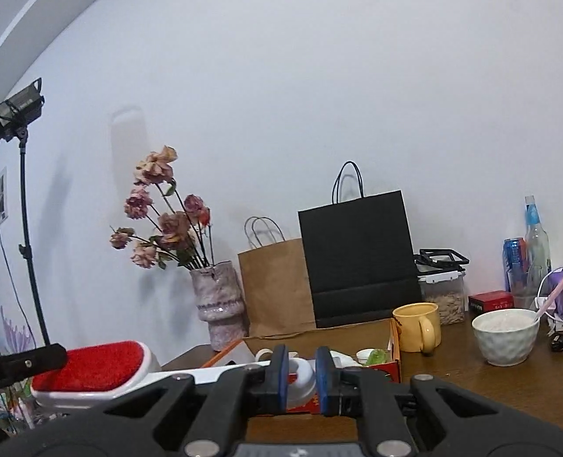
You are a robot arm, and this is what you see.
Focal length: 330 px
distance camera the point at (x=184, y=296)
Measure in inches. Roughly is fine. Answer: Maybe 41 inches.
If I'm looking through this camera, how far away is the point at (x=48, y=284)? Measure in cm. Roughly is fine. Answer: I'd say 136 centimeters.
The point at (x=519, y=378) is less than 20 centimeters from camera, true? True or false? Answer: False
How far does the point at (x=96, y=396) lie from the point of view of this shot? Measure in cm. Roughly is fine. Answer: 17 centimeters from the camera.
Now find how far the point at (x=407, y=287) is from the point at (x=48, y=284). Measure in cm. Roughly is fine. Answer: That's roughly 164 centimeters.
